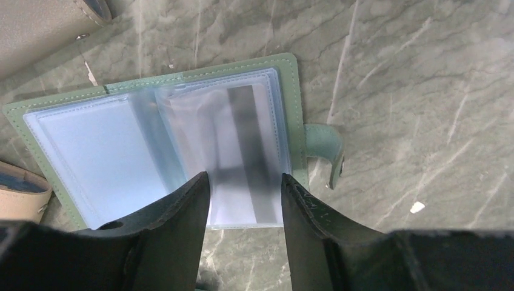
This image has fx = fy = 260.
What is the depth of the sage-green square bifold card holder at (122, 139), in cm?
16.4
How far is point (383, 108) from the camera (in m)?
0.150
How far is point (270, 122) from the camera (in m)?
0.145
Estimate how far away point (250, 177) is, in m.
0.159
